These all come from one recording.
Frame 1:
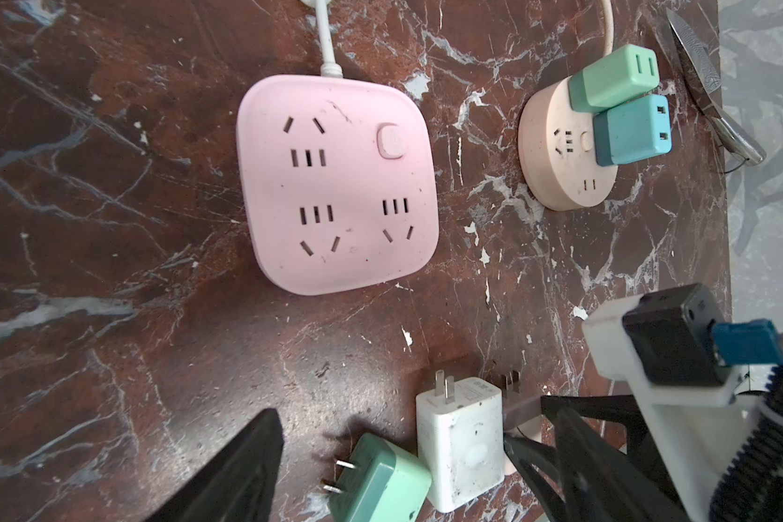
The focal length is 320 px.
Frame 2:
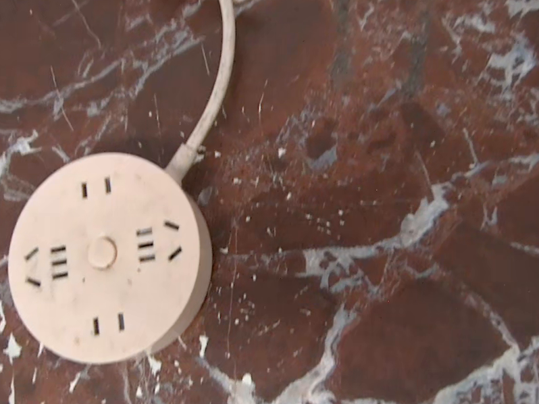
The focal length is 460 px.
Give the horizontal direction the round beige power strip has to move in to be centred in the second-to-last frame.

Left.

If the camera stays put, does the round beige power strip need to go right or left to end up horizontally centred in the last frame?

Right.

